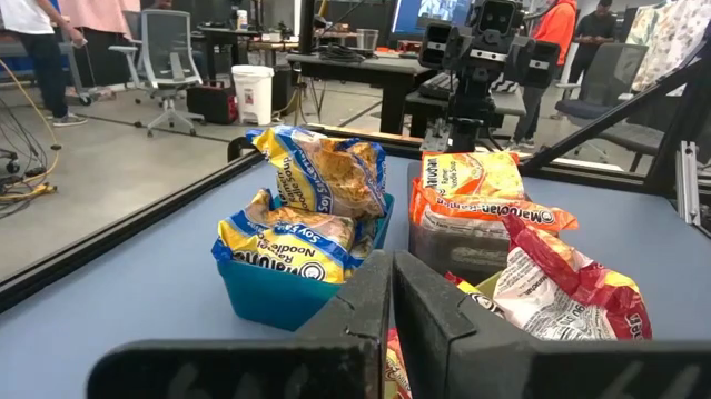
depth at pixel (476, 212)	31.5 cm
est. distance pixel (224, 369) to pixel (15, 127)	435.5 cm
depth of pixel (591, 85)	376.6 cm
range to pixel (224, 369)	3.6 cm
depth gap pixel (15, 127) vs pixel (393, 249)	271.6 cm
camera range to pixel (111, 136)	340.9 cm
